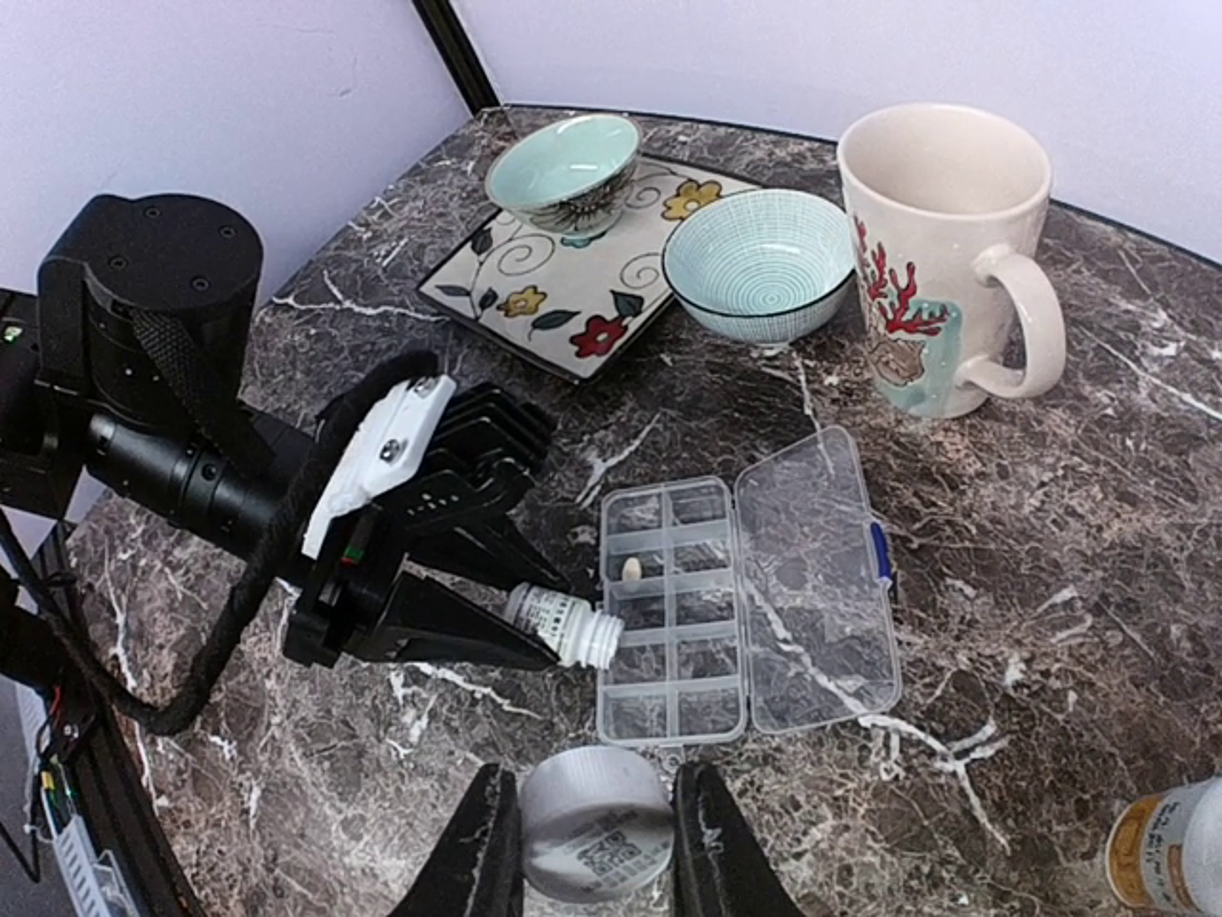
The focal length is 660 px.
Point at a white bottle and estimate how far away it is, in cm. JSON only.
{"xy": [583, 635], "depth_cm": 25.6}
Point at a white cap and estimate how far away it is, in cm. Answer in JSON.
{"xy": [596, 803], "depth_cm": 8.3}
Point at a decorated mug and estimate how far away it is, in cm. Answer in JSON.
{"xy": [948, 182], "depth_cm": 26.1}
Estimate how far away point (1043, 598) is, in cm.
24.4
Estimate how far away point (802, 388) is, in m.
0.350
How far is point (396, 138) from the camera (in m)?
0.707
